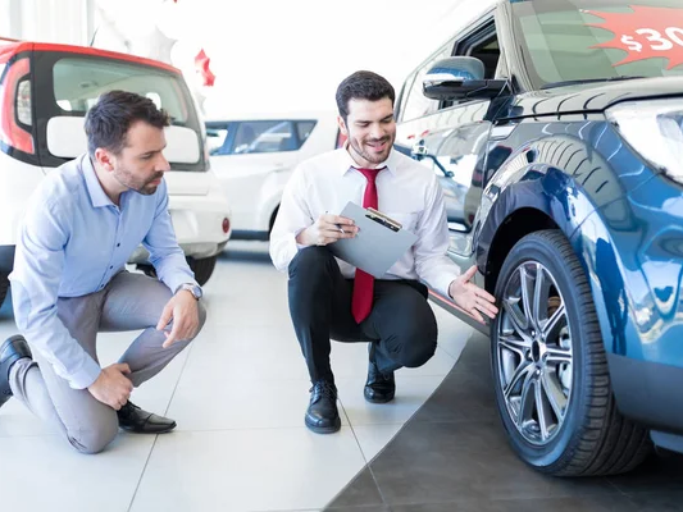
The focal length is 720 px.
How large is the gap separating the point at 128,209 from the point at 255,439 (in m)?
0.83

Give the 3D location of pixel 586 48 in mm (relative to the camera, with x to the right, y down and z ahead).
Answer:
(833, -709, 2465)

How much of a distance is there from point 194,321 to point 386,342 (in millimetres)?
664

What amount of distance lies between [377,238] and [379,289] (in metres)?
0.33

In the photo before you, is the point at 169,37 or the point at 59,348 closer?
the point at 59,348

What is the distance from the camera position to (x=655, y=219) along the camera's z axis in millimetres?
1500

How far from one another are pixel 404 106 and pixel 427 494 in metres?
2.64

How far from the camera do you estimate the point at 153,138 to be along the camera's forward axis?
6.83ft

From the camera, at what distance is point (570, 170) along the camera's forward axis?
1747 millimetres

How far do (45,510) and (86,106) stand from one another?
2.44m

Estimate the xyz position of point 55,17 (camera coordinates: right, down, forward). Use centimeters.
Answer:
(-416, -348, 1052)

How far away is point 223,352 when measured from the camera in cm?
343

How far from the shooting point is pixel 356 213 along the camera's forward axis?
2195 mm

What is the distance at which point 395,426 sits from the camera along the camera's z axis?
2.42 meters

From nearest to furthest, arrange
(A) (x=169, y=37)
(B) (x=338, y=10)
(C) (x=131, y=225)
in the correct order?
(C) (x=131, y=225), (A) (x=169, y=37), (B) (x=338, y=10)

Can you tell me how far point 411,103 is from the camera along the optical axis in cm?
389

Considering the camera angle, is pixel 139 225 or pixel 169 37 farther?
pixel 169 37

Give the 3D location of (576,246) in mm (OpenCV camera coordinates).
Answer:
(551, -23, 1702)

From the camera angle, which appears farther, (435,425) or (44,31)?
(44,31)

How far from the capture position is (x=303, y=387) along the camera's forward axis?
2873 millimetres

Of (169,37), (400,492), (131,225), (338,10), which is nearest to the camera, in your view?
(400,492)

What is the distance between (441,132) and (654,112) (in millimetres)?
1437

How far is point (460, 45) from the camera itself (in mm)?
3265
